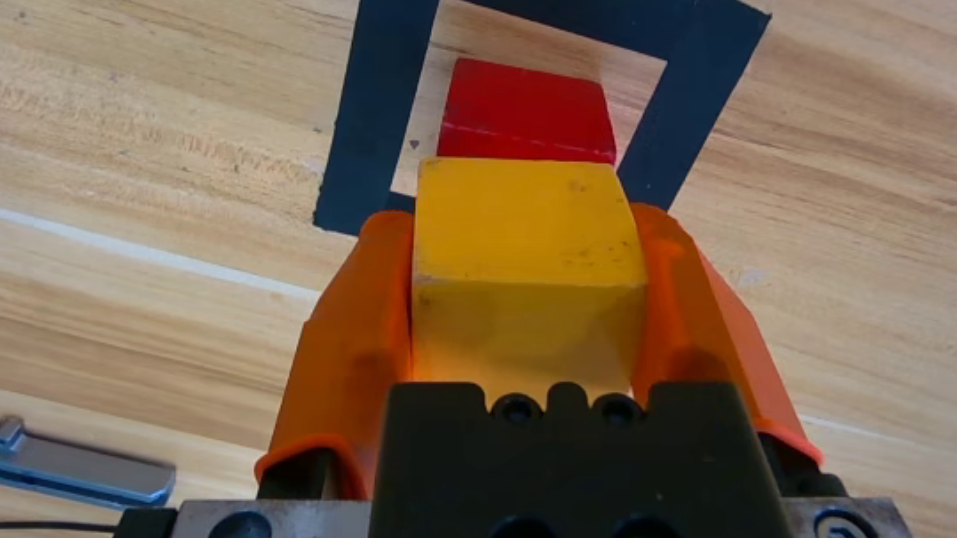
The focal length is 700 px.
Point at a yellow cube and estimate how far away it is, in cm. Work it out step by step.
Pixel: (529, 270)
Endpoints: (414, 279), (645, 286)
Size in the image = √((645 - 414)² + (286 - 279)²) = 231 px
Physical size ≈ 4.1 cm
Distance = focal length × physical size / size in the image = 700 × 4.1 / 231 = 12.4 cm
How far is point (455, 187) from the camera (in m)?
0.142
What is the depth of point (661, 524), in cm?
7.0
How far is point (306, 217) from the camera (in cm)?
21.7
